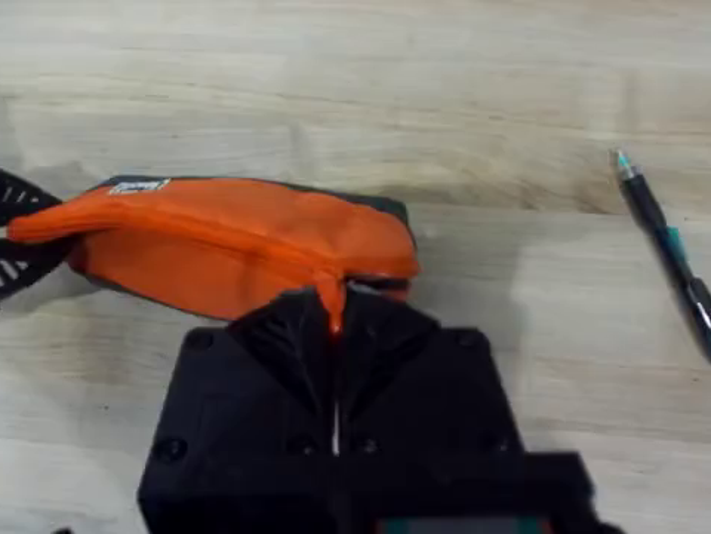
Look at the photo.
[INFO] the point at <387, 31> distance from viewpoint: 0.350 metres
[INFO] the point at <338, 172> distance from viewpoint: 0.354 metres
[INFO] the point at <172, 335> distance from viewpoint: 0.361 metres
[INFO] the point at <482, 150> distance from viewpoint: 0.349 metres
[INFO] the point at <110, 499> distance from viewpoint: 0.365 metres
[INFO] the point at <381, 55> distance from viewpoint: 0.351 metres
